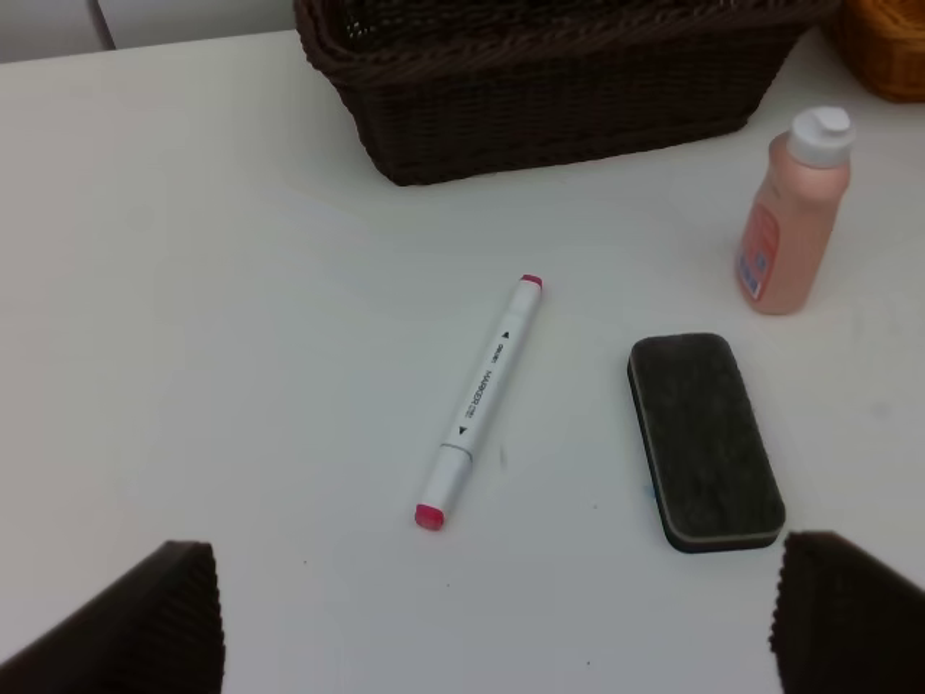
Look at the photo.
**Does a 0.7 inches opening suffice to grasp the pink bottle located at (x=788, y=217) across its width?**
Nope

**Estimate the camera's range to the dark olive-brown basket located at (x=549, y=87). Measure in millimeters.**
499 millimeters

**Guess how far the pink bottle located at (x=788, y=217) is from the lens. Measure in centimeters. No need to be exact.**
43 centimeters

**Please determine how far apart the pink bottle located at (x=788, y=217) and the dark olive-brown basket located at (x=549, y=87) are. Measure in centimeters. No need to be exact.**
15 centimeters

